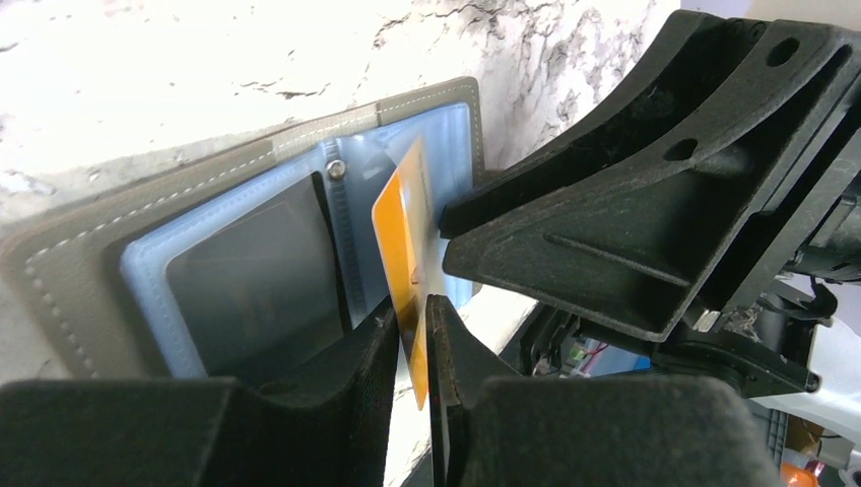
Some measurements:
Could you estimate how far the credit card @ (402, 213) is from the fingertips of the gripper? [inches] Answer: 1.4
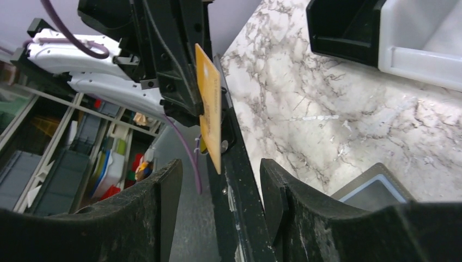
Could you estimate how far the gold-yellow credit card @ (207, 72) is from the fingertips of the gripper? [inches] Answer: 2.3
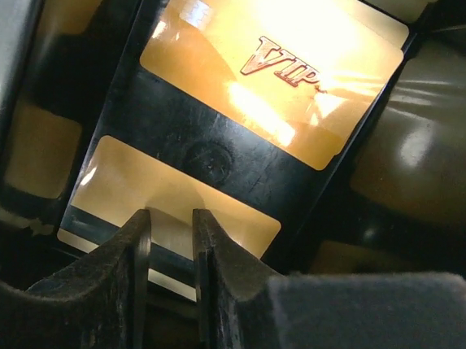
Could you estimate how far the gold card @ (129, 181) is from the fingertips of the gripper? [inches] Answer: 1.0
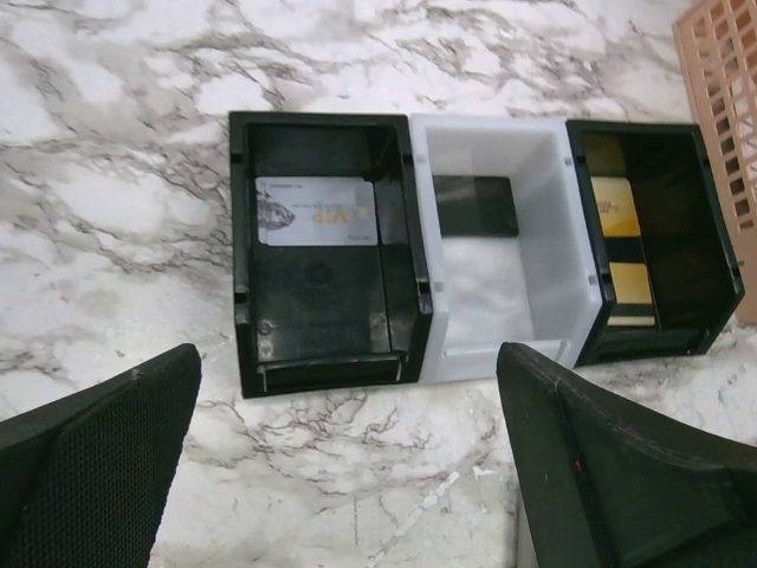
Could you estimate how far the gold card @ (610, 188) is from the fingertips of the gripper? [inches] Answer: 15.7
